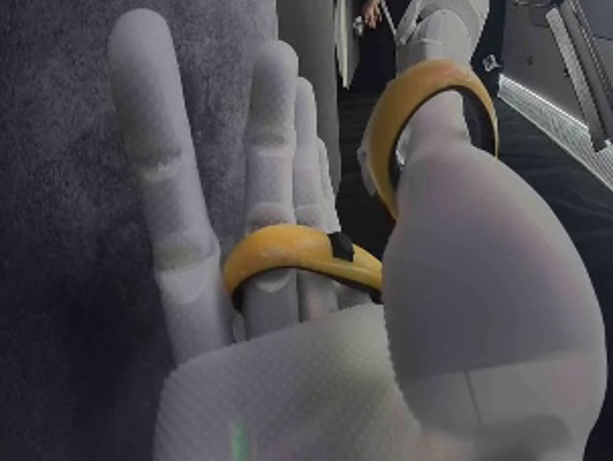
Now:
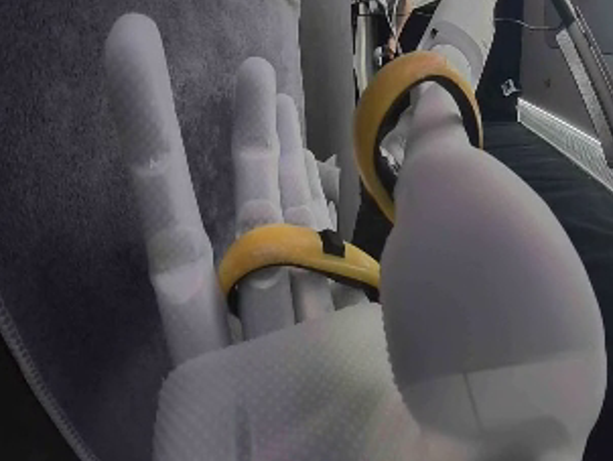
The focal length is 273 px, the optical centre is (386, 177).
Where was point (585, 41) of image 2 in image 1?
[576, 21]
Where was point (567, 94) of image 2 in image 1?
[551, 73]
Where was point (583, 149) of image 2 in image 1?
[565, 129]
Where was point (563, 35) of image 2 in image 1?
[553, 13]
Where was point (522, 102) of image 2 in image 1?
[503, 78]
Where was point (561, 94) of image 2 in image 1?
[544, 73]
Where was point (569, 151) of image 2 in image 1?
[550, 129]
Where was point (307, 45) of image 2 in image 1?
[285, 10]
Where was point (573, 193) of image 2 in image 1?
[553, 172]
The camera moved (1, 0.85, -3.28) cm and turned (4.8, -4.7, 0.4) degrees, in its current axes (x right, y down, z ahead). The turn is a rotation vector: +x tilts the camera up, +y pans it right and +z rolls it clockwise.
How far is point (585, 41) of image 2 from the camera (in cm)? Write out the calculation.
Same point in image 1: (576, 21)
Lens distortion: too large to triangulate
Estimated depth ≈ 60.3 cm
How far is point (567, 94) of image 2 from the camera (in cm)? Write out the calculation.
Same point in image 1: (551, 73)
Lens distortion: too large to triangulate
Estimated depth ≈ 184.5 cm
